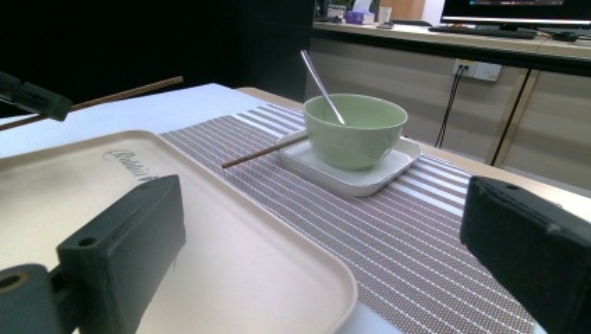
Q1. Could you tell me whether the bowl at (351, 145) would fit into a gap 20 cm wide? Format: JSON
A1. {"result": true}

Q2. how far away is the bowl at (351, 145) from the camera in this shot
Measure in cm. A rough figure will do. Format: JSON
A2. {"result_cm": 32}

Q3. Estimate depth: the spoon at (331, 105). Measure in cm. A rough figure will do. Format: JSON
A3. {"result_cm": 40}

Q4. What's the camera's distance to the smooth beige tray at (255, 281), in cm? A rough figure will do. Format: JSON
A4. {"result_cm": 22}

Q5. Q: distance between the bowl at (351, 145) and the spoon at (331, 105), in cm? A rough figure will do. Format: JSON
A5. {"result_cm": 10}

